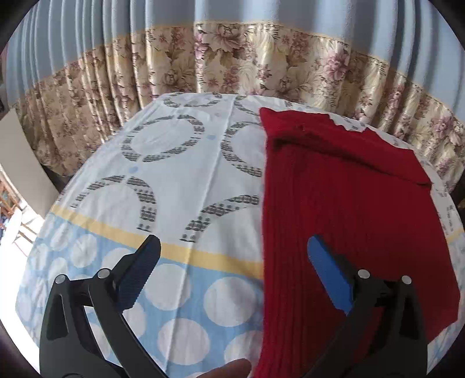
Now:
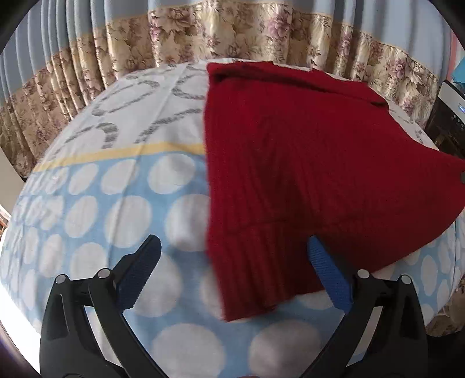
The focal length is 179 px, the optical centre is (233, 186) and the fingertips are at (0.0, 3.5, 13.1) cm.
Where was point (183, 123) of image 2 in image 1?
[240, 222]
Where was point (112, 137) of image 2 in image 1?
[149, 213]
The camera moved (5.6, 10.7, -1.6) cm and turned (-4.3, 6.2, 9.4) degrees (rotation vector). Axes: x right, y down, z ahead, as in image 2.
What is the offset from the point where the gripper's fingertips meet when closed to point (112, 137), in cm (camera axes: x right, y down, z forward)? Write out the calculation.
Same point in image 1: (149, 213)
Lens distortion: too large to triangulate
Estimated depth ≈ 20.6 cm
Right of the camera ≈ -17.3 cm
Down from the camera ≈ -7.0 cm
From the fingertips = (right, down, depth) - fingertips = (-17.3, -7.0, 20.6) - (0.0, 3.5, 13.1) = (-17.3, -10.5, 7.5) cm
Between the fingers? no
